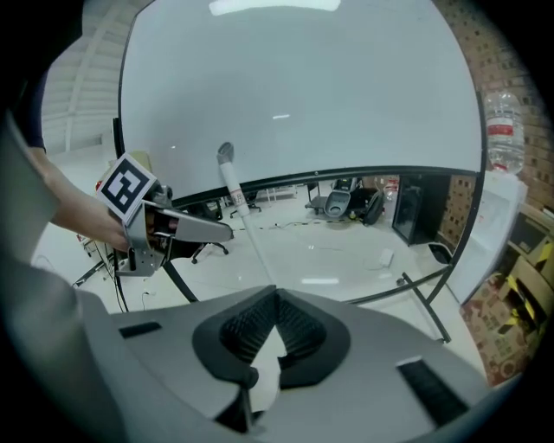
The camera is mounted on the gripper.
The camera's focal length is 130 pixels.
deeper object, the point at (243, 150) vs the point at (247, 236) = point at (247, 236)
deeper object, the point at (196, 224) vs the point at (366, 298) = point at (366, 298)
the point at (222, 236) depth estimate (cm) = 18.3
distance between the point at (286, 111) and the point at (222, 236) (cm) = 22.9
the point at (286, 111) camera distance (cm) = 18.2
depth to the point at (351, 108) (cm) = 16.7
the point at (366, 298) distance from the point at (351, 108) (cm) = 56.5
